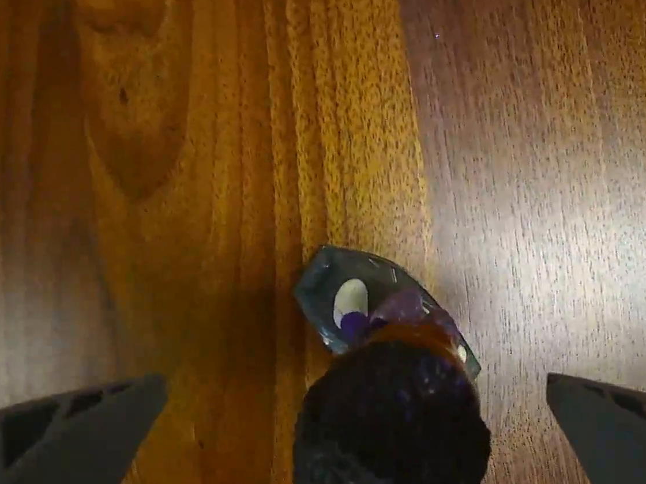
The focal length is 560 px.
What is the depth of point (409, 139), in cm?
20.6
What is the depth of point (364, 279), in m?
0.194
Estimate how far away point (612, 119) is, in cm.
20.2
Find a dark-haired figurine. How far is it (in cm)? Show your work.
Pixel: (389, 430)
Edge pixels: (304, 400), (478, 402)
Apparent size = sqrt((478 - 304)**2 + (402 - 400)**2) = 174 px
Real size ~ 3.5 cm
Depth = focal length * real size / apparent size = 560 * 3.5 / 174 = 11.3 cm
